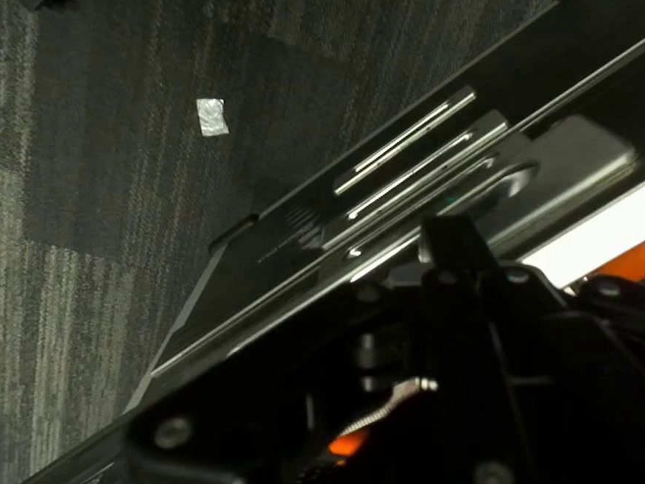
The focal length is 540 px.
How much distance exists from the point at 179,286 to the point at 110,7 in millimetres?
588

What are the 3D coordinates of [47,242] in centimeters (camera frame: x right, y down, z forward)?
(-59.7, -0.1, 124.7)

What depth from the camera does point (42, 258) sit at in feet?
4.148

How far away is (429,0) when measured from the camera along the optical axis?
981 millimetres

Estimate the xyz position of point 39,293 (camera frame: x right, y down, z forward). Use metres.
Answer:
(-0.640, 0.117, 1.303)

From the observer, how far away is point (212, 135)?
1117mm

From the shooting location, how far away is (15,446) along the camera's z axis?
1.522 meters

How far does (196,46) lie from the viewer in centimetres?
105.3

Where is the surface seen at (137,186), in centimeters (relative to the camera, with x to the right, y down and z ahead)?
(-38.5, -11.8, 117.3)

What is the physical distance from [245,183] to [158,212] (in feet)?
0.660

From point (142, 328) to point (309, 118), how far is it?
64.7 centimetres

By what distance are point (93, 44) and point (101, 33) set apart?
0.027 meters

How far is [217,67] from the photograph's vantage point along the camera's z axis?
106.6 cm

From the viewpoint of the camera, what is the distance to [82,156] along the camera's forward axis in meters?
1.161

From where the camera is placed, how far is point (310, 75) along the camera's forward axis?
1.056m

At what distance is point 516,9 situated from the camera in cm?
97.4

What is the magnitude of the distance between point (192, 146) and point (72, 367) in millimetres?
660

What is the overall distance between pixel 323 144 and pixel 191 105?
272mm
